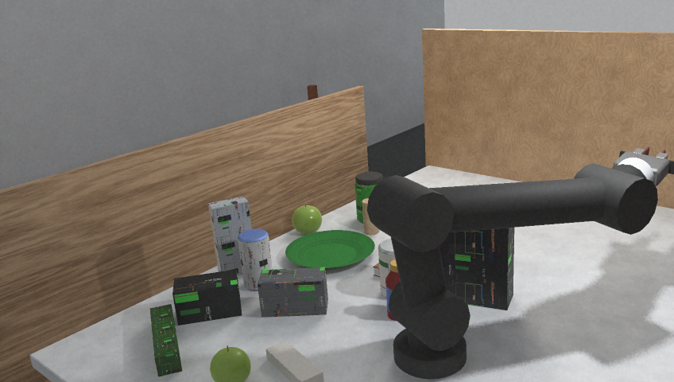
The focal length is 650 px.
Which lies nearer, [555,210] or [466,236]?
[555,210]

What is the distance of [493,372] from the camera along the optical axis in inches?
42.96

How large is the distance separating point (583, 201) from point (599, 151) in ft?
2.56

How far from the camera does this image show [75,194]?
61.41 inches

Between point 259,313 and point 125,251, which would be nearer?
point 259,313

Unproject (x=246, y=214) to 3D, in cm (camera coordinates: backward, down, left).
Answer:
(-146.8, 5.3, 20.2)

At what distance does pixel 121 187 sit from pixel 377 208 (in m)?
0.86

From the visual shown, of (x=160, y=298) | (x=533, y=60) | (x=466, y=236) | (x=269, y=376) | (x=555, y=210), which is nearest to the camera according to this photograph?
(x=555, y=210)

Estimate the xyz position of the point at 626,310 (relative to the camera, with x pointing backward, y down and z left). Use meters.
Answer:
(-1.241, 0.227, -0.549)

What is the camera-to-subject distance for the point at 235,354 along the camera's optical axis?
1090 mm

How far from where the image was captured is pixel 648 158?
47.52 inches

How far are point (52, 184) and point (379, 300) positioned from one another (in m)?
0.80

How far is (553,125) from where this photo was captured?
1830 millimetres

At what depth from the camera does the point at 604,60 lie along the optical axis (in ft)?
5.52

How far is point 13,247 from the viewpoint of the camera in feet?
4.83

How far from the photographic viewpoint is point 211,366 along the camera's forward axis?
108.9 centimetres

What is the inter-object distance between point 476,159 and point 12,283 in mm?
1328
